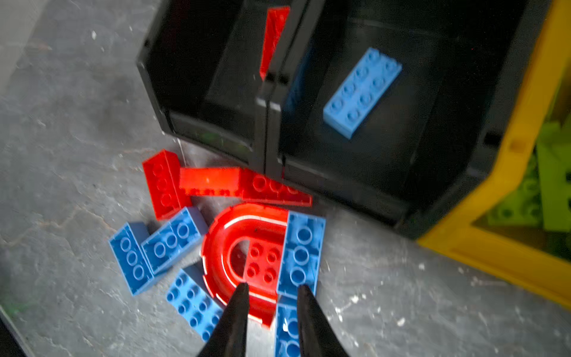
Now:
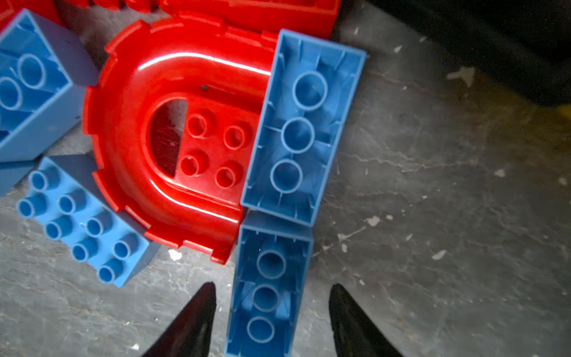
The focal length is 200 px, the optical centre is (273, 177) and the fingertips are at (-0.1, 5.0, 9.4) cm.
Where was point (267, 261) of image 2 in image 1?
[292, 326]
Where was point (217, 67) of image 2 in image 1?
[262, 222]
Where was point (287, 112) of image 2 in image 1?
[295, 243]
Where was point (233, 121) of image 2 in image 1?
[270, 249]
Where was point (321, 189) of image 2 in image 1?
[315, 281]
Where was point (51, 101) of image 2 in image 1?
[191, 243]
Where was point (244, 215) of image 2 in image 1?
[278, 298]
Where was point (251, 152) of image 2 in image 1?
[280, 264]
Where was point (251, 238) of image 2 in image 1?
[282, 312]
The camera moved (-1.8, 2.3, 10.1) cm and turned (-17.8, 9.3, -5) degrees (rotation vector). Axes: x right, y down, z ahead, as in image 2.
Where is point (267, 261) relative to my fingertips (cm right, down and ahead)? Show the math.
Same point in image 1: (292, 326)
Lens distortion: small, but non-square pixels can throw off triangulation
Depth ≈ 9.0 cm
Right of the camera ≈ -0.3 cm
Down from the camera ≈ 3.6 cm
From the fingertips = (right, down, depth) - fingertips = (-0.3, 3.6, 9.0) - (-0.1, 5.0, 9.4) = (-0.2, -1.4, -0.4) cm
Would the fingertips close on that exact spot? maybe
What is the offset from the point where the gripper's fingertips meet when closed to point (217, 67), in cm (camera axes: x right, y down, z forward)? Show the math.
Same point in image 1: (262, 222)
Lens distortion: small, but non-square pixels can throw off triangulation
Depth ≈ 9.0 cm
Right of the camera ≈ -2.5 cm
Down from the camera ≈ -4.7 cm
From the fingertips = (right, down, depth) - fingertips = (-2.5, -4.7, 9.0) - (-0.1, 5.0, 9.4) = (-2.4, -9.7, -0.4) cm
Would the fingertips close on that exact spot? no
